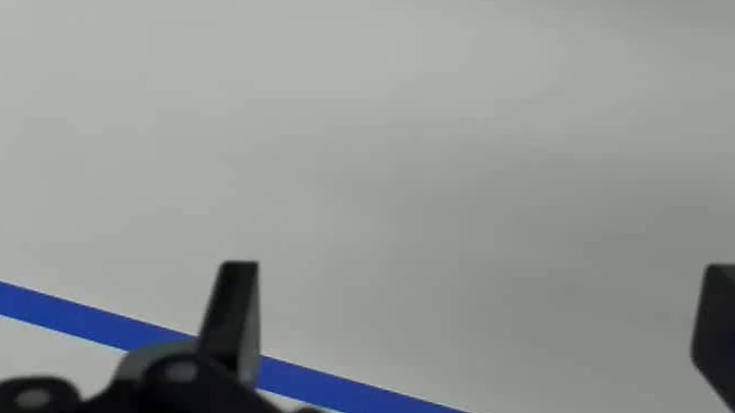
1. I wonder if the point at (110, 3) is further away from the camera than the point at (28, 372). Return a boolean.
False
2. How far off is the point at (356, 293) from whoever took this picture (cm)?
Estimated at 45.1 cm.
3. What is the distance between the camera and the point at (157, 397) (cm)?
I'd estimate 10.9 cm.
4. Where along the depth axis is the point at (725, 218), counting from the camera (cm)?
Somewhere near 40.6 cm.
5. What's the z-distance of the point at (205, 50) from the camera (cm)?
40.9 cm.
6. Find the depth of the point at (90, 169). Report lengths in cm.
Maybe 44.3 cm.
7. Based on this photo, what's the distance between the point at (110, 3) and the point at (205, 50) (cm)?
roughly 5.3 cm
